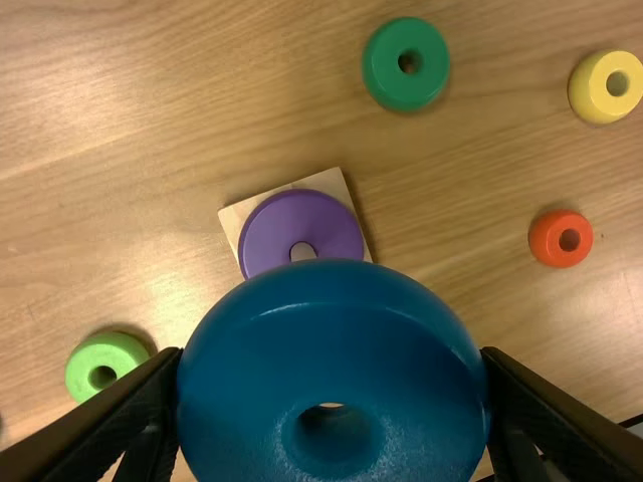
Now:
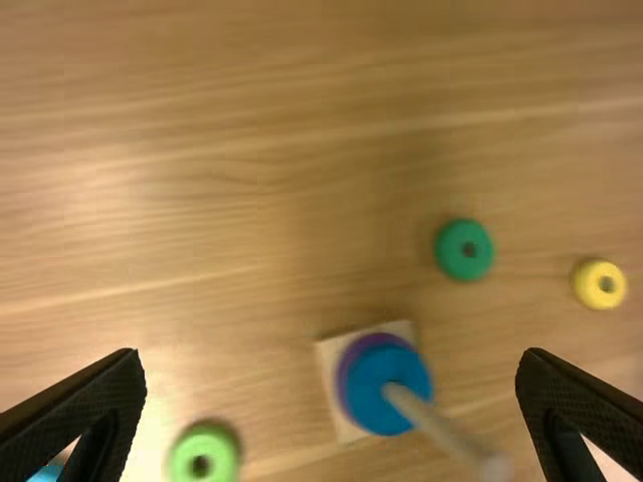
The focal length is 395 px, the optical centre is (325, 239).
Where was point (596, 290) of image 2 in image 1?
[602, 96]
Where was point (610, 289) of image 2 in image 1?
[622, 90]
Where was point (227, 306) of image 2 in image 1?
[95, 192]
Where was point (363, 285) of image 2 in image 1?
[269, 137]
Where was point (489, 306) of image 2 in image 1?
[449, 141]
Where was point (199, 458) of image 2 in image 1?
[104, 369]
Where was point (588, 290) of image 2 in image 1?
[590, 98]
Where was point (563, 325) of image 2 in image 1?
[552, 153]
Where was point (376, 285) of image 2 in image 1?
[287, 134]
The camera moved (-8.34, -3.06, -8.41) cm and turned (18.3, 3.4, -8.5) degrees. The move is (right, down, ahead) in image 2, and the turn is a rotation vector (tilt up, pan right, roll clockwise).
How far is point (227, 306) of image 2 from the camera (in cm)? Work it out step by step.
In image 1: (95, 192)
Lens distortion: small
Without the rotation = (95, 192) rotated by (-18.3, -3.4, 8.5) degrees = (63, 283)
Parallax in x = 63 - 227 = -164 px
Pixels from centre = 63 - 325 = -262 px
Depth = (focal length * move right - pixels from centre * move ahead) / parallax = (395 * (-8.34) - (-262) * (-8.41)) / (-164) = (-3294.3 - 2203.42) / (-164) = -5497.72 / (-164) = 33.5 cm
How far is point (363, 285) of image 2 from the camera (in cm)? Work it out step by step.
In image 1: (269, 137)
Lens distortion: small
Without the rotation = (269, 137) rotated by (-18.3, -3.4, 8.5) degrees = (253, 256)
Parallax in x = 253 - 363 = -110 px
Pixels from centre = 253 - 325 = -72 px
Depth = (focal length * move right - pixels from centre * move ahead) / parallax = (395 * (-8.34) - (-72) * (-8.41)) / (-110) = (-3294.3 - 605.52) / (-110) = -3899.82 / (-110) = 35.5 cm
